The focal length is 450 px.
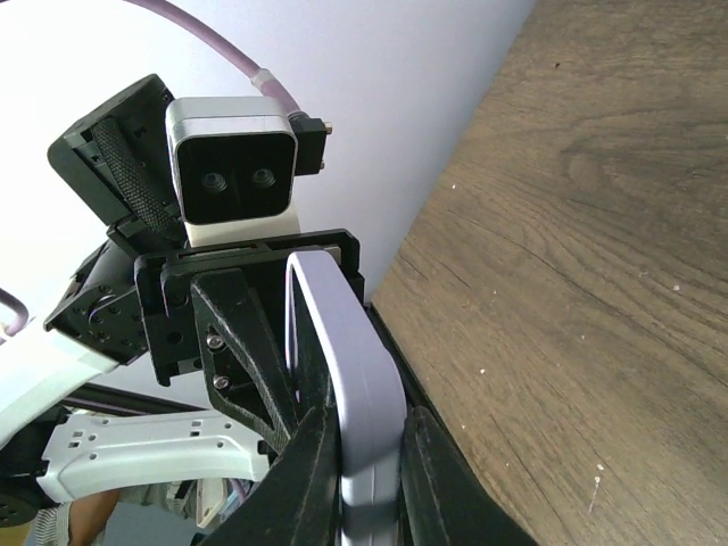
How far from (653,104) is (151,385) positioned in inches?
29.61

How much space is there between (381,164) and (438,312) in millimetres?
264

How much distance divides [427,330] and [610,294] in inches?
8.93

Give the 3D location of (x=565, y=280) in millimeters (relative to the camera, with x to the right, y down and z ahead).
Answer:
(171, 6, 371)

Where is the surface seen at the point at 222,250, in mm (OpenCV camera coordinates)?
(-60, -10, 191)

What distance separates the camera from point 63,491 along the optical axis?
1.225ft

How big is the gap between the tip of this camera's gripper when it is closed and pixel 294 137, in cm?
10.7

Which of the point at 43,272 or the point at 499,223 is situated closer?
the point at 499,223

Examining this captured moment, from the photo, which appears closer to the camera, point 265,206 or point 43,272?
point 265,206

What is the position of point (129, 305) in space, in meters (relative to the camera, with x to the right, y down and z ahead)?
(-0.137, 0.019, 0.259)

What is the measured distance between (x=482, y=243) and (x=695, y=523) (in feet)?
0.99

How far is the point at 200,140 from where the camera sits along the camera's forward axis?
0.14m

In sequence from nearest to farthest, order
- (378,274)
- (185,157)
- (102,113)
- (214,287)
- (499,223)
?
(185,157) → (214,287) → (102,113) → (499,223) → (378,274)

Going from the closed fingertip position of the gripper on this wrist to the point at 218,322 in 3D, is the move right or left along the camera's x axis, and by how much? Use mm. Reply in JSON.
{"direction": "left", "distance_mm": 54}

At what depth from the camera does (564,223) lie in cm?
39.3

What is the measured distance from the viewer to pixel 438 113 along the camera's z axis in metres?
0.65

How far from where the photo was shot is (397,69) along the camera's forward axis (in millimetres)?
616

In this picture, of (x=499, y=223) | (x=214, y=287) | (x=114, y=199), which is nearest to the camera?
(x=214, y=287)

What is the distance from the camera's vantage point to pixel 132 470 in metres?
0.38

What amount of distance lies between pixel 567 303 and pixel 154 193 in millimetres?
313

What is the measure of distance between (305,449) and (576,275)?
1.138ft

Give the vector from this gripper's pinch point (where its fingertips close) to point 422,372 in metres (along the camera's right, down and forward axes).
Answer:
(0.067, 0.078, 0.406)

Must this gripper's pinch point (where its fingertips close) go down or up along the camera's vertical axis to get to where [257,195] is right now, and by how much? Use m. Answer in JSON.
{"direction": "up", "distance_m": 0.065}

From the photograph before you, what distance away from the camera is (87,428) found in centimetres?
39.4

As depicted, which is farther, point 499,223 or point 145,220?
point 499,223

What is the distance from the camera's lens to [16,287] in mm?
601

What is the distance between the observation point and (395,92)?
62.8cm
